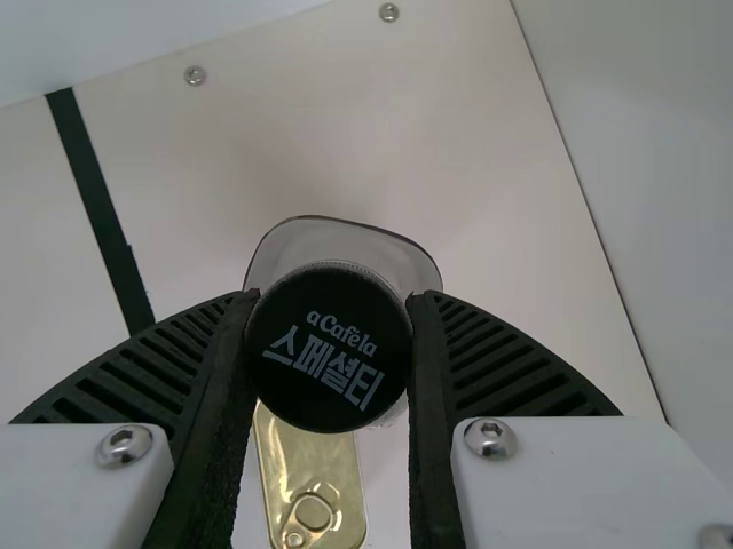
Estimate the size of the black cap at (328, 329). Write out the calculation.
Physical span ~ 3.8 cm
Opposite edges: (328, 262), (328, 431)
Span in the image = 431 - 262 = 169 px
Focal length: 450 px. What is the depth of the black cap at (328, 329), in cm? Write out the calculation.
Depth = focal length * physical span / span in the image = 450 * 3.8 / 169 = 10.1 cm
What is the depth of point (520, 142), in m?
0.310
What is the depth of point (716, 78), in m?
0.193
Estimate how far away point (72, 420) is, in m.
0.074
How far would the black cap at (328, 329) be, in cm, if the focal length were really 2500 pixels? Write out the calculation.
Depth = focal length * physical span / span in the image = 2500 * 3.8 / 169 = 56.2 cm
